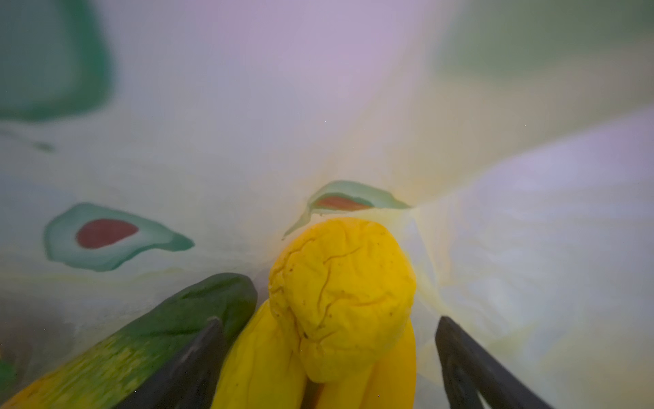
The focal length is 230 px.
Q1. Estimate depth: the green-orange fruit at 148,336. Answer in centimeters. Number only.
A1. 11.0

Q2. Length of the straight line joining the green-orange fruit at 148,336 and the spot at pixel 91,331 (centimeters)? Number only.
A2. 6.7

Q3. The spot at pixel 91,331 or the spot at pixel 401,319: which one is nearer the camera?
A3. spot at pixel 401,319

